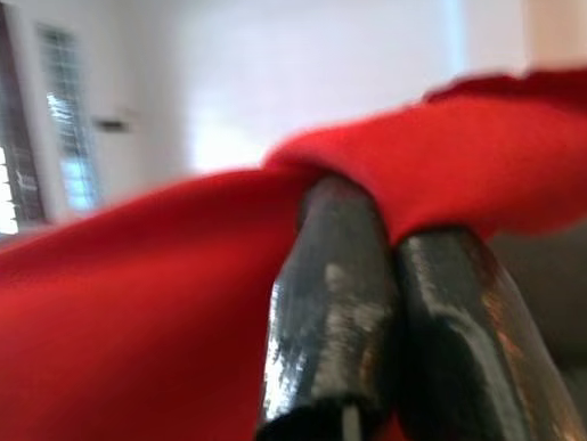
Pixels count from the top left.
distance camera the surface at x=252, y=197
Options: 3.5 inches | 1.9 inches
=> 3.5 inches
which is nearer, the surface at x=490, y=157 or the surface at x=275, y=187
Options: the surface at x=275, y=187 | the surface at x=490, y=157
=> the surface at x=490, y=157
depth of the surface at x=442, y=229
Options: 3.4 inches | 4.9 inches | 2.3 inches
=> 2.3 inches
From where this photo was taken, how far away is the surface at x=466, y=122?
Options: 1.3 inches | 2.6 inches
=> 2.6 inches
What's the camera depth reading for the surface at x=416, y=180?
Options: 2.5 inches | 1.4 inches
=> 2.5 inches
